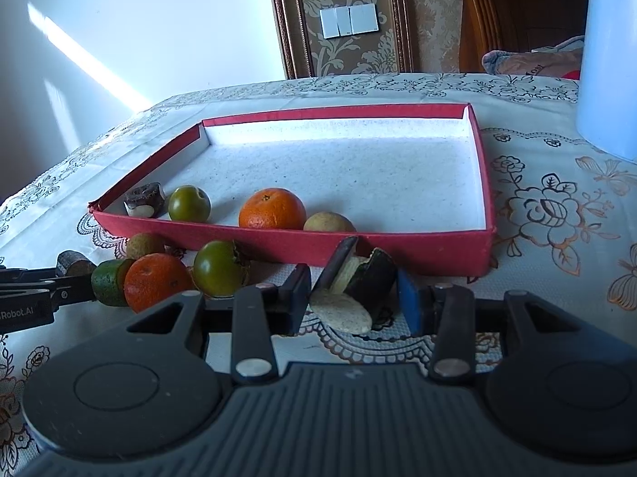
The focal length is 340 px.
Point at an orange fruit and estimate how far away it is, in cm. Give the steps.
Position in the image: (271, 207)
Opposite edges: (241, 207), (304, 209)
Size in pixels = √((304 - 241)² + (209 - 207)²) = 63 px
True size ≈ 4.1 cm
Distance = focal length × true size / size in pixels = 340 × 4.1 / 63 = 22.1 cm
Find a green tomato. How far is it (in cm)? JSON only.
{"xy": [187, 203], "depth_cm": 23.4}
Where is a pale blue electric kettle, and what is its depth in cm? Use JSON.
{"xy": [631, 82], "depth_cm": 22.3}
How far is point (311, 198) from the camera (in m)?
0.264
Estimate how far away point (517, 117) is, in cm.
35.8
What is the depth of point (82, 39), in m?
0.694
